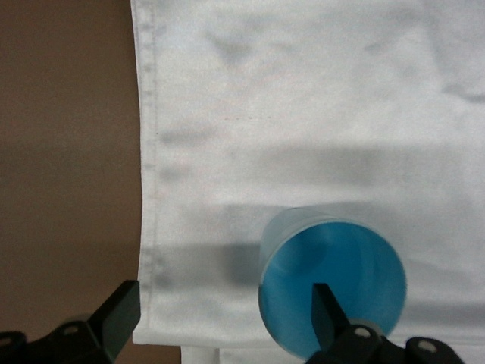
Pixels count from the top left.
Camera view: the blue cup at x=311, y=246 left or right of the gripper?
right

Quick one: fingertip distance to the white cloth at x=342, y=106? In centimeters, please. Round it.
16

What's the approach-axis offset to the blue cup at x=311, y=246 from the fingertips? In centimeters, please. Round it.
6

